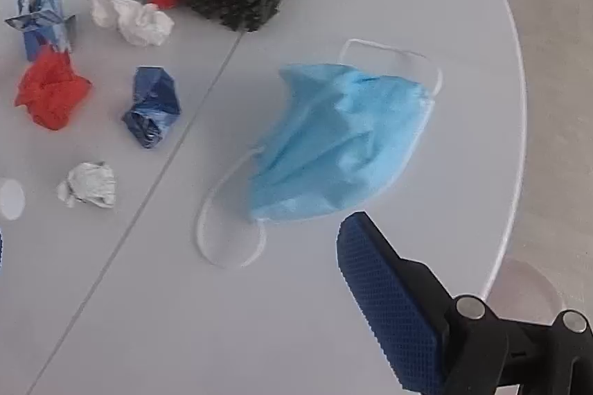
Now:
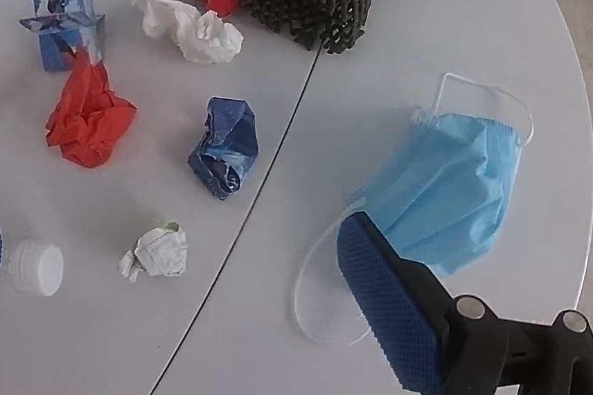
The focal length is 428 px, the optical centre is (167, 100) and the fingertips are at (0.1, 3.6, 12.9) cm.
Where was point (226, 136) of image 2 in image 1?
[145, 95]
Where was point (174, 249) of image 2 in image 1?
[99, 180]
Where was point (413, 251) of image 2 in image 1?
[289, 181]
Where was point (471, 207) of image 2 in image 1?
[335, 140]
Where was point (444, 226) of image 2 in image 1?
[312, 157]
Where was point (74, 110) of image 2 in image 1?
[33, 81]
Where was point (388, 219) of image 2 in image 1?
[270, 158]
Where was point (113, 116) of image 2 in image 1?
[69, 87]
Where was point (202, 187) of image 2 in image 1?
[133, 139]
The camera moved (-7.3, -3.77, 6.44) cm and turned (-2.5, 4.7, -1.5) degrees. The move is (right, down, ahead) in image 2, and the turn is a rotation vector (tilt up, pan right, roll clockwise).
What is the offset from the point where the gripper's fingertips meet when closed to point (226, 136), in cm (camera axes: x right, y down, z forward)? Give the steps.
Same point in image 1: (145, 95)
Lens distortion: small
Without the rotation = (145, 95) rotated by (2.5, -4.7, 1.5) degrees = (110, 75)
Shift in x = 110 - 226 = -116 px
Pixels from centre = 110 - 167 = -57 px
Depth = (focal length * move right - pixels from centre * move ahead) / shift = (428 * (-7.3) - (-57) * 6.44) / (-116) = (-3124.4 - (-367.08)) / (-116) = -2757.32 / (-116) = 23.8 cm
Right of the camera = (x - centre x) * depth / focal length = (226 - 167) * 23.8 / 428 = 3.3 cm
Down from the camera = (y - centre y) * depth / focal length = (136 - 100) * 23.8 / 428 = 2.0 cm
From the fingertips = (right, down, depth) - fingertips = (3.3, 2.0, 23.8) - (0.1, 3.6, 12.9) = (3.2, -1.6, 10.9) cm
Between the fingers? no
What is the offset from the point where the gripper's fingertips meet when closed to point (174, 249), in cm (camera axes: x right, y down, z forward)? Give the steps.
Same point in image 1: (99, 180)
Lens distortion: small
Without the rotation = (99, 180) rotated by (2.5, -4.7, 1.5) degrees = (61, 160)
Shift in x = 61 - 174 = -113 px
Pixels from centre = 61 - 167 = -106 px
Depth = (focal length * move right - pixels from centre * move ahead) / shift = (428 * (-7.3) - (-106) * 6.44) / (-113) = (-3124.4 - (-682.64)) / (-113) = -2441.76 / (-113) = 21.6 cm
Right of the camera: about 0.4 cm
Down from the camera: about 7.8 cm
From the fingertips = (right, down, depth) - fingertips = (0.4, 7.8, 21.6) - (0.1, 3.6, 12.9) = (0.3, 4.2, 8.7) cm
Between the fingers? no
